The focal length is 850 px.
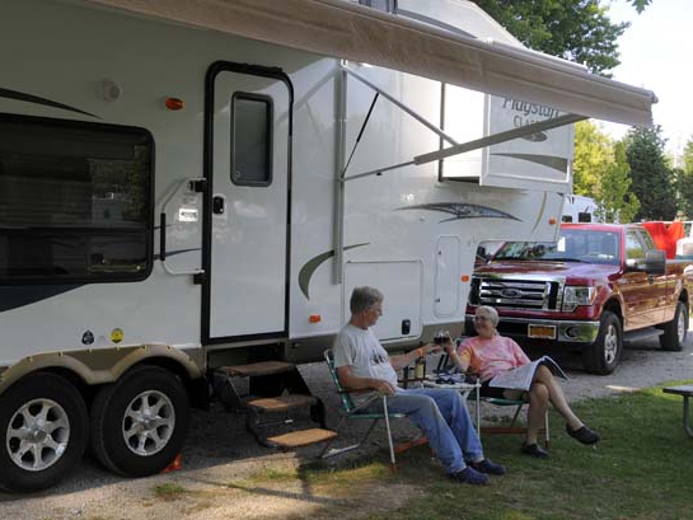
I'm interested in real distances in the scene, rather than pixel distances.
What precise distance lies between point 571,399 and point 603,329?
1787 millimetres

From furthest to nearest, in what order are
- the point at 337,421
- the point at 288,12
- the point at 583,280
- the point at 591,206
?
1. the point at 591,206
2. the point at 583,280
3. the point at 337,421
4. the point at 288,12

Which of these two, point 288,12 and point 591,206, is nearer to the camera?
point 288,12

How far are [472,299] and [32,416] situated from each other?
662 cm

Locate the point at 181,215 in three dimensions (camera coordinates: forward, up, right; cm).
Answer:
(539, 28, -104)

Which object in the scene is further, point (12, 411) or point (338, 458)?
point (338, 458)

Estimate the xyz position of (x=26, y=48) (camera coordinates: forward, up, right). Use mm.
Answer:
(4728, 1170, -1776)

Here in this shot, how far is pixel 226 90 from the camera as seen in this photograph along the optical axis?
5634 millimetres

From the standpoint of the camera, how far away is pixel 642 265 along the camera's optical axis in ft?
34.0

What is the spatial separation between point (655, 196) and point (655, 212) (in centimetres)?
140

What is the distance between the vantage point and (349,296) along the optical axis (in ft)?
21.3

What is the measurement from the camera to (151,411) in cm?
532

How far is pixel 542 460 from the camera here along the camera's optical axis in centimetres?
596

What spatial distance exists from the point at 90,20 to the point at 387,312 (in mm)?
3173

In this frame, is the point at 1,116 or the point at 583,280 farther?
the point at 583,280

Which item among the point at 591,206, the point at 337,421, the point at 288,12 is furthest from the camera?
the point at 591,206

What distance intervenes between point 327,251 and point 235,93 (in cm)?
136

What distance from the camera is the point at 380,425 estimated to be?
6829 millimetres

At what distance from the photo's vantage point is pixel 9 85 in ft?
15.4

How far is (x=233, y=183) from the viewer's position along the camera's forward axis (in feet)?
18.6

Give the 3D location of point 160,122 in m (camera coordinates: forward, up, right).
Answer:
(5.32, 0.86, -1.16)

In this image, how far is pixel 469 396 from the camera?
20.2 ft

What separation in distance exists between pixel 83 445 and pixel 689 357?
911cm
